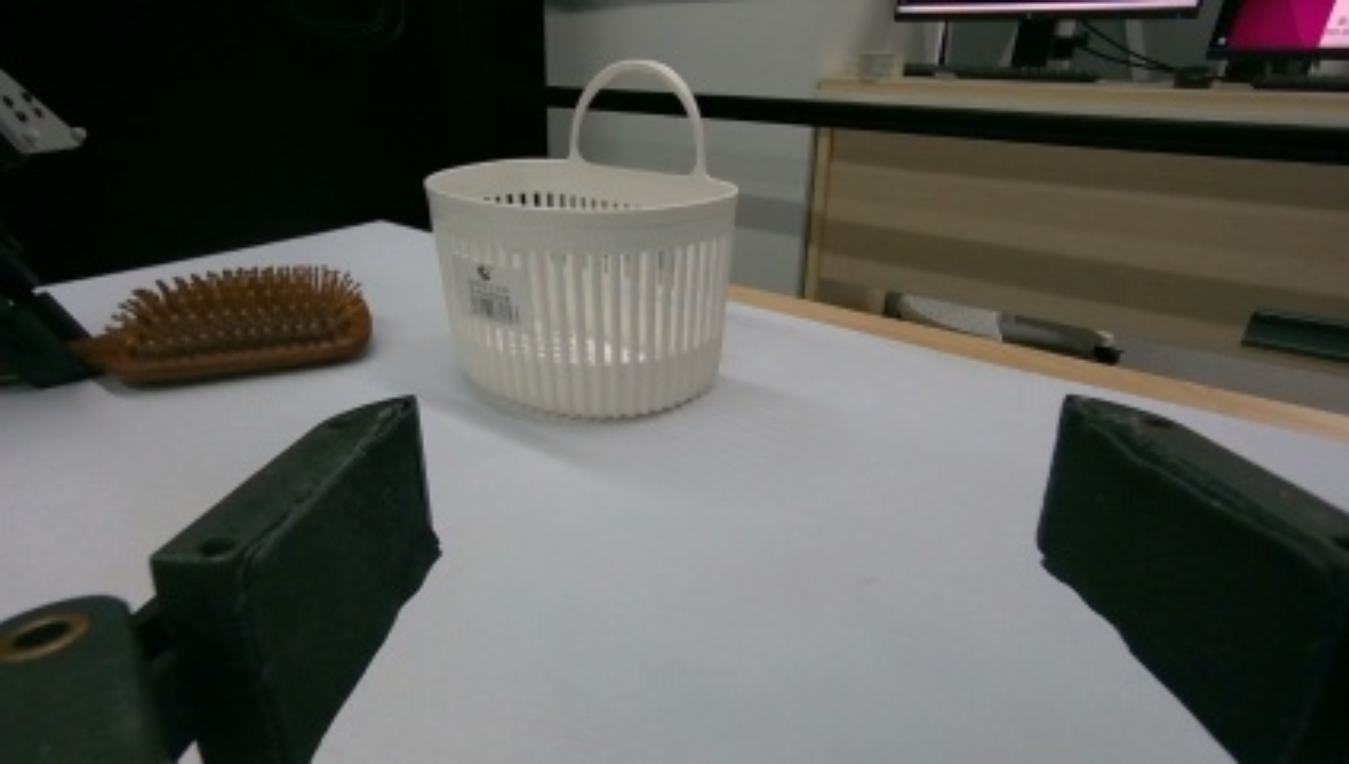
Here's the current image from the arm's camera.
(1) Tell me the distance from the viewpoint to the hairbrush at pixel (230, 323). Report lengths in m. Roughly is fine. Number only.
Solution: 0.38
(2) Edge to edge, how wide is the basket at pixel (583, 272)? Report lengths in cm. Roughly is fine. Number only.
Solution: 14
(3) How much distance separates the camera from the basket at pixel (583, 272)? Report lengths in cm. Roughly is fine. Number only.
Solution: 29
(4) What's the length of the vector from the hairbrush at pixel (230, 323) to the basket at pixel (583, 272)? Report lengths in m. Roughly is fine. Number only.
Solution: 0.23
